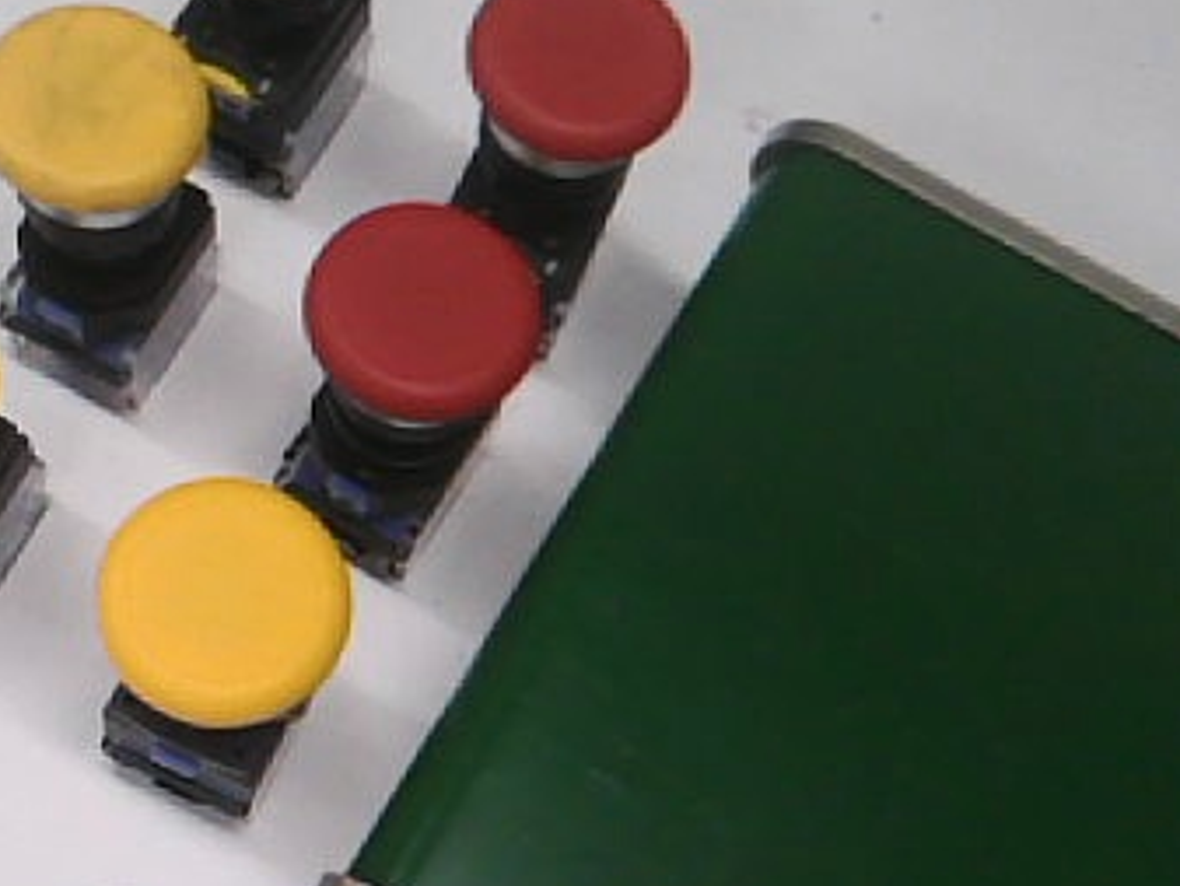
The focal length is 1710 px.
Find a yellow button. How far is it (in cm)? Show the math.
Pixel: (222, 576)
Edge pixels: (99, 604), (348, 604)
Size in pixels = 348 − 99 = 249 px
True size ≈ 3.7 cm
Depth = focal length × true size / size in pixels = 1710 × 3.7 / 249 = 25.4 cm
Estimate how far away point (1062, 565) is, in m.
0.274
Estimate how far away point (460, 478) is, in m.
0.320
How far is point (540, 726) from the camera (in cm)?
25.6
